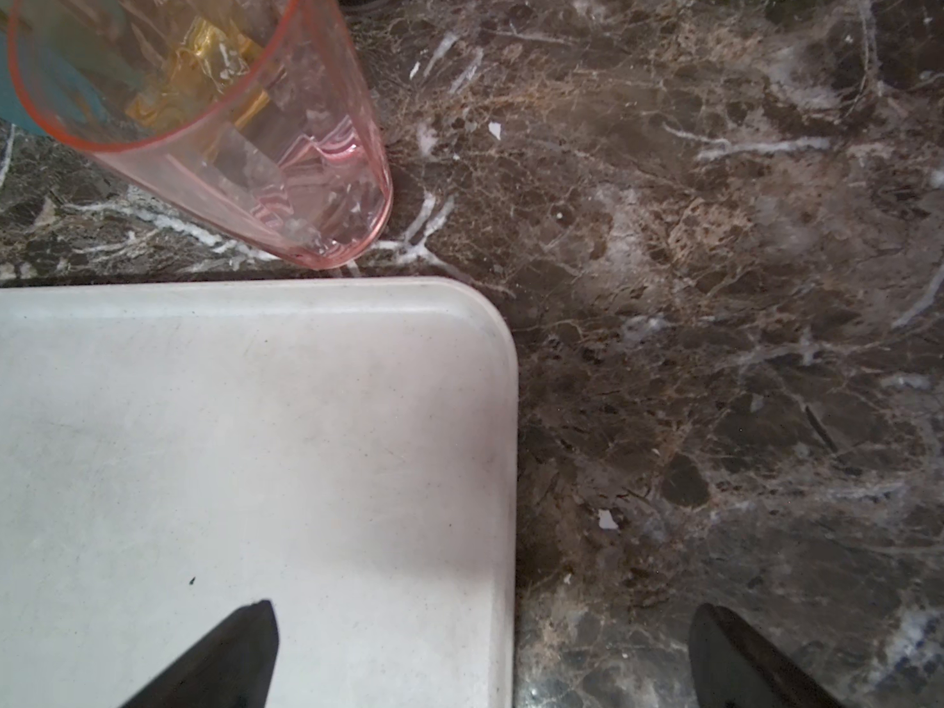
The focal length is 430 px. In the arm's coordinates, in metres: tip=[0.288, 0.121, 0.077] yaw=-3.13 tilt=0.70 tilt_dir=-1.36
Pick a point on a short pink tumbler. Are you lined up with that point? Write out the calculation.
Short pink tumbler: at (243, 120)
Spot straight below the gripper: (506, 577)
Gap right in the image ≈ -0.054 m
Gap up in the image ≈ 0.109 m
Image right, in the arm's axes = (cos(yaw), sin(yaw)) = (cos(-3.13), sin(-3.13)) = (-1.000, -0.012)
Image up, in the arm's axes = (-sin(yaw), cos(yaw)) = (0.012, -1.000)
Move = gap right × image right + gap up × image up = -0.054 × (-1.000, -0.012) + 0.109 × (0.012, -1.000) = (0.055, -0.108) m
Goal = tip + move = (0.288, 0.121) + (0.055, -0.108) = (0.343, 0.013) m
Distance to move = √(0.055² + (-0.108)²) = 0.121 m
Lined up (within 0.02 m)? 0.121 ≥ 0.02, so no
